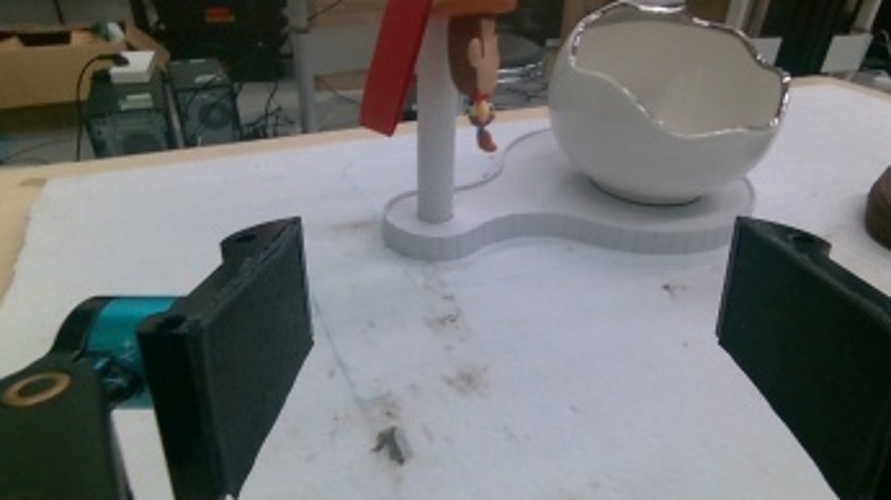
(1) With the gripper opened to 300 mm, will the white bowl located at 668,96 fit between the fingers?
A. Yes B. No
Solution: A. Yes
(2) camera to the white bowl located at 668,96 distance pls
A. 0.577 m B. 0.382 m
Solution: B. 0.382 m
